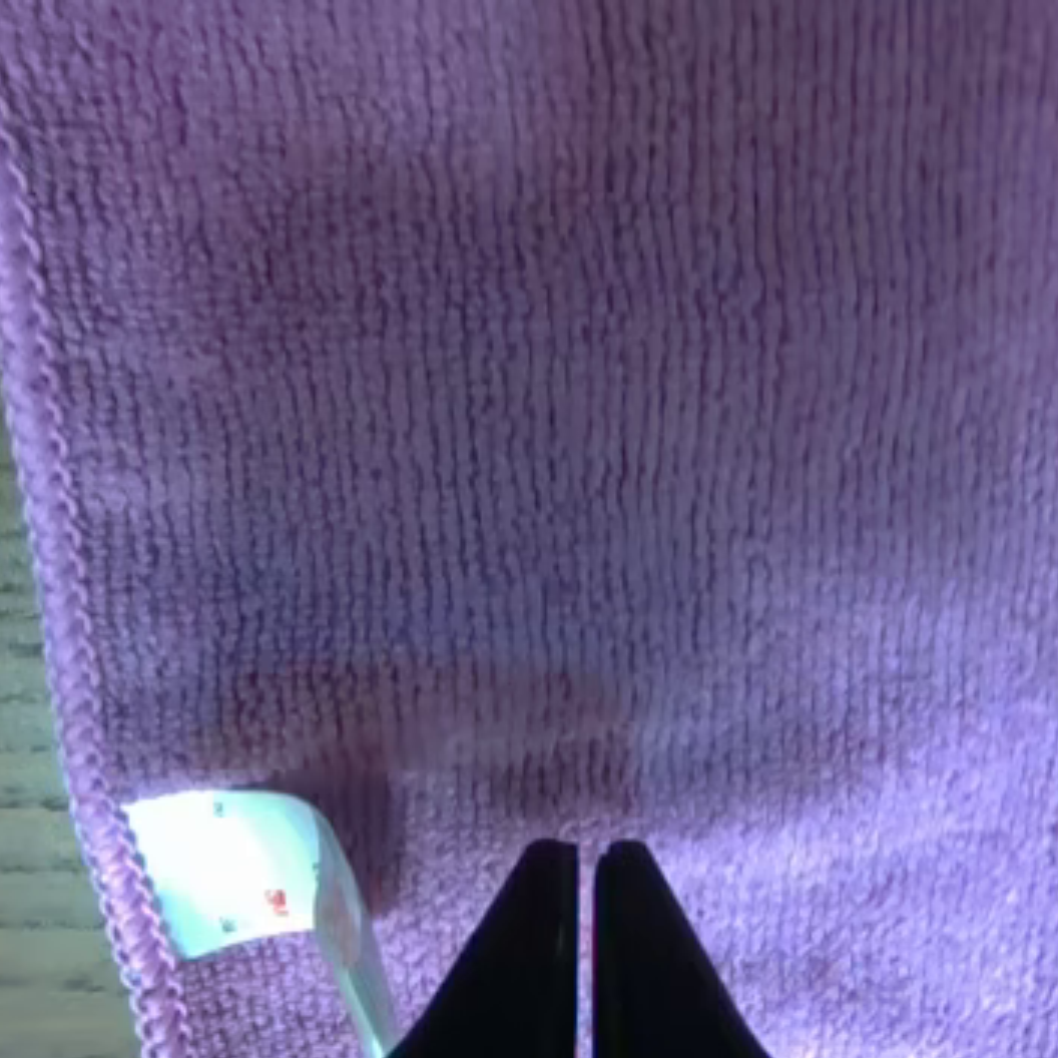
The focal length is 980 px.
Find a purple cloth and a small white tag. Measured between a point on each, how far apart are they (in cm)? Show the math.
Purple cloth: at (770, 431), depth ~ 9.3 cm
Small white tag: at (250, 870), depth ~ 9.9 cm
Difference in the image plane ~ 6.8 cm
Depth difference = 9.9 - 9.3 = 0.6 cm
Distance = sqrt(difference in the image plane**2 + depth difference**2) = sqrt(6.8**2 + 0.6**2) = 6.8 cm
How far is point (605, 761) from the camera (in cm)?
9.8
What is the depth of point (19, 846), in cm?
10.4
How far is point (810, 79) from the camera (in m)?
0.086
